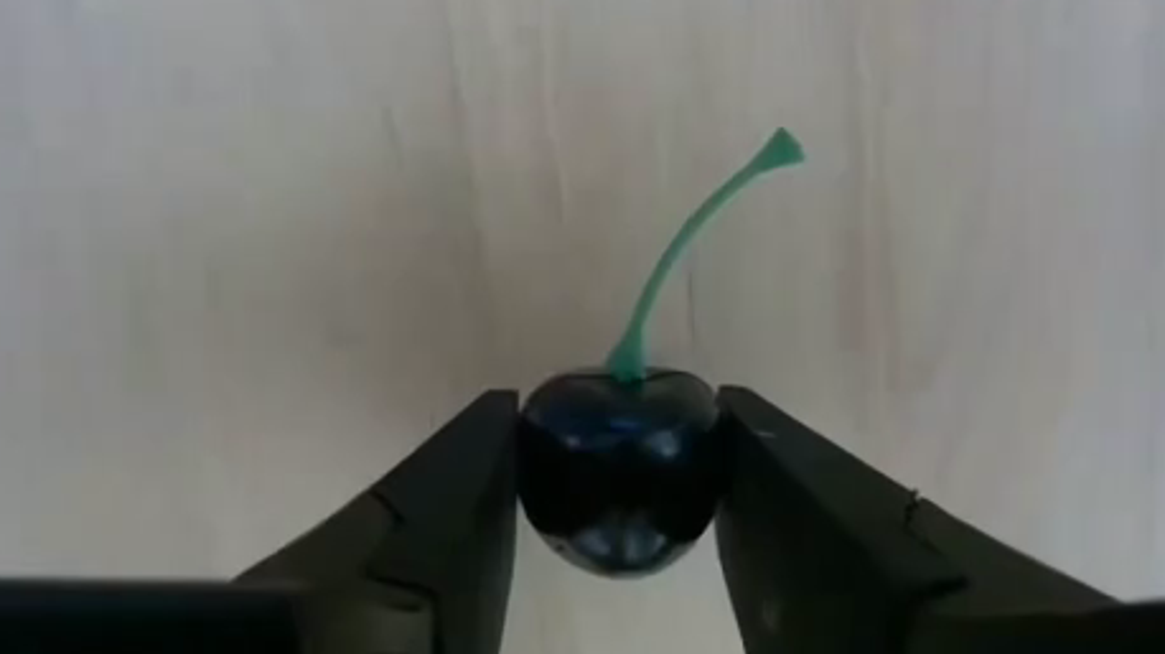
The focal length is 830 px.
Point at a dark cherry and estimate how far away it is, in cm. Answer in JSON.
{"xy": [621, 441], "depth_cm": 9.0}
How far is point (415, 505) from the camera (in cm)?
7.2
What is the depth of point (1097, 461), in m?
0.119
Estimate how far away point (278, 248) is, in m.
0.108
